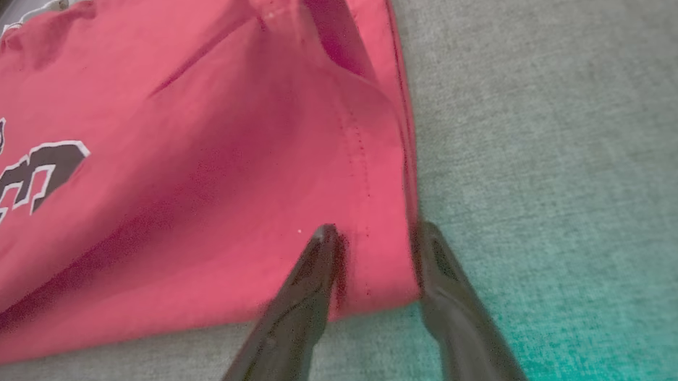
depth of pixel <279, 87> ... 12cm
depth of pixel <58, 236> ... 12cm
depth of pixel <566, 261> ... 8cm
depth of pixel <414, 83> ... 12cm
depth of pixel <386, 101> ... 12cm
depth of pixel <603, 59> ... 10cm
